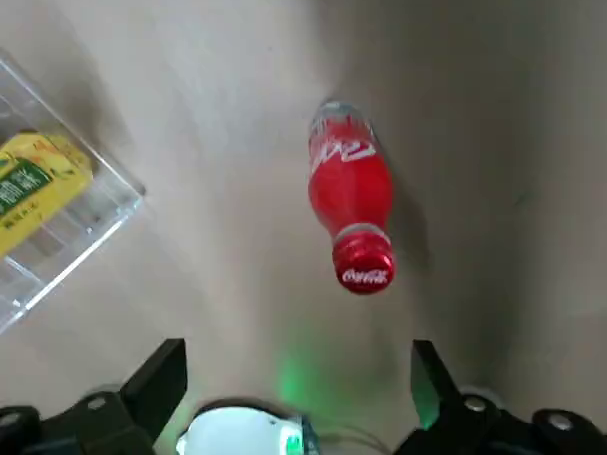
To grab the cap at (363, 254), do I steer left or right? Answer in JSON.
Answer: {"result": "right"}
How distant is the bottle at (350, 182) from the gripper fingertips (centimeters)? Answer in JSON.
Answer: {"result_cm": 9.7}
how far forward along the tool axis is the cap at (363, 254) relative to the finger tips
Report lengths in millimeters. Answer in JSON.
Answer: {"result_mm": 24}
